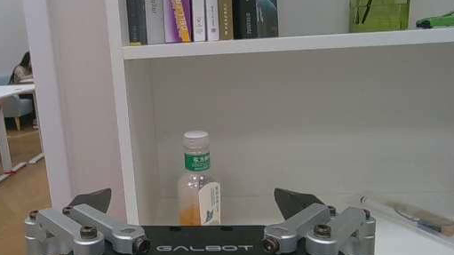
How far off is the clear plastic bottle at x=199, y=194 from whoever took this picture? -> Roughly 513 millimeters.
